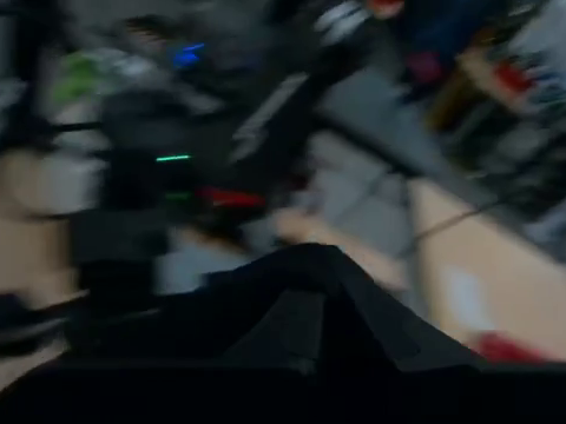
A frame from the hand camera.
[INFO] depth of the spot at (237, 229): 67.8 centimeters
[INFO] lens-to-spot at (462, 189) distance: 369.6 centimeters
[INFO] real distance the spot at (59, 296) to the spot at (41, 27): 34.5 centimeters
